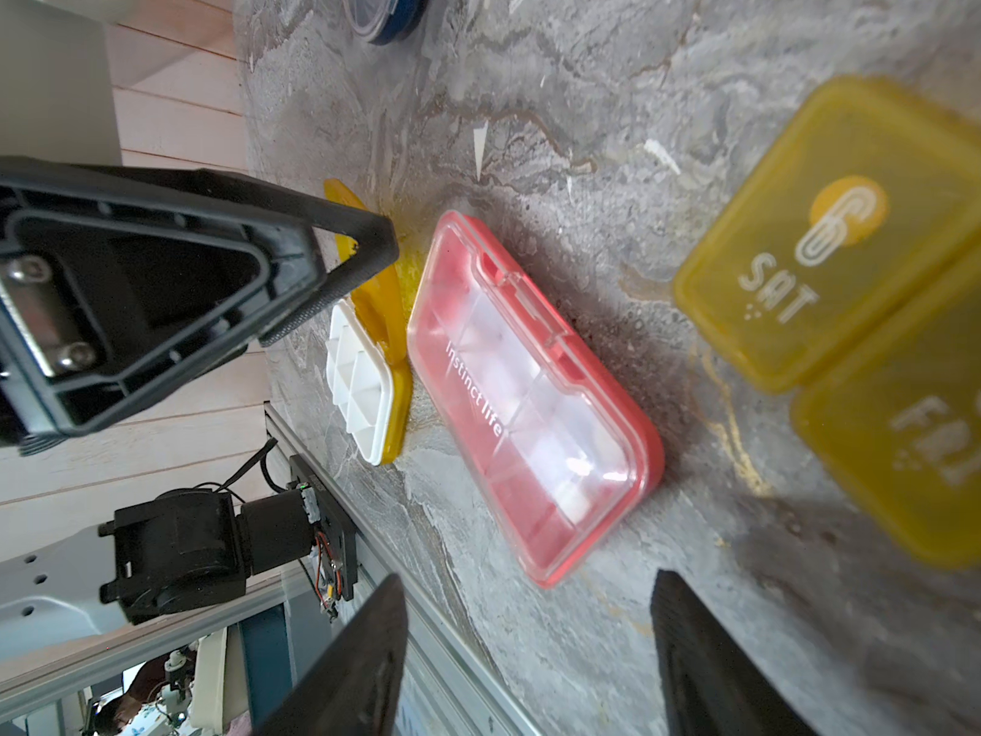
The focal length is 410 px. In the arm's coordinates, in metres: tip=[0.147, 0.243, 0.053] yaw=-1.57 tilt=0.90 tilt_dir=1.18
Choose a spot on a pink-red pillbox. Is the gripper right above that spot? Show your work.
Pink-red pillbox: pixel (530, 382)
Going straight down, the gripper lands at: (647, 529)
Offset right in the image ≈ -0.028 m
Offset up in the image ≈ 0.040 m
Image right, in the arm's axes = (cos(yaw), sin(yaw)) = (cos(-1.57), sin(-1.57)) = (0.001, -1.000)
Image up, in the arm's axes = (-sin(yaw), cos(yaw)) = (1.000, 0.001)
Move = offset right * image right + offset up * image up = -0.028 * (0.001, -1.000) + 0.040 * (1.000, 0.001) = (0.040, 0.028) m
New position = tip + move = (0.147, 0.243) + (0.040, 0.028) = (0.187, 0.271) m
Distance to move = sqrt(0.040^2 + 0.028^2) = 0.049 m
Lined up (within 0.02 m)? 0.049 >= 0.02, so no
